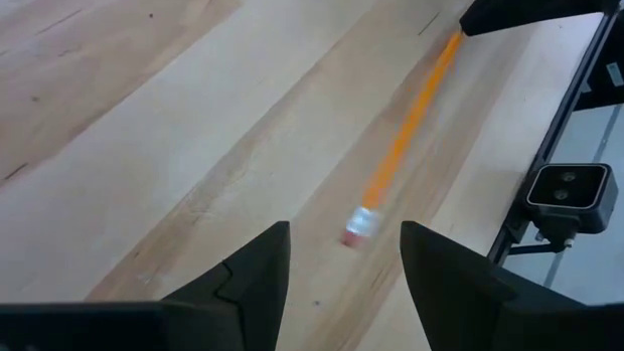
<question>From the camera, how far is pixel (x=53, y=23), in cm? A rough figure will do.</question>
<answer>About 12 centimetres</answer>
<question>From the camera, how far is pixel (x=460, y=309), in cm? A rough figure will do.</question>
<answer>About 7 centimetres</answer>
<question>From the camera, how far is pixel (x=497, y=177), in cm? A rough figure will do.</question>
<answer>About 25 centimetres</answer>
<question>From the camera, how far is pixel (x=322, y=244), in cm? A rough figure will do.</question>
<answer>About 17 centimetres</answer>
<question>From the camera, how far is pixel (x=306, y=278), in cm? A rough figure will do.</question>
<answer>About 17 centimetres</answer>
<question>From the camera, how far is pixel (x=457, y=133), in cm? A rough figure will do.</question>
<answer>About 23 centimetres</answer>
